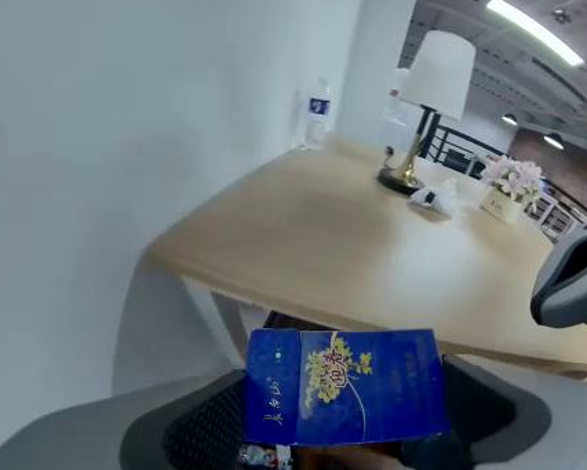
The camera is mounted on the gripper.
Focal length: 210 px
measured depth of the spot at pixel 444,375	3 inches.
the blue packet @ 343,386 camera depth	3 inches.
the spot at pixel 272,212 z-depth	13 inches.
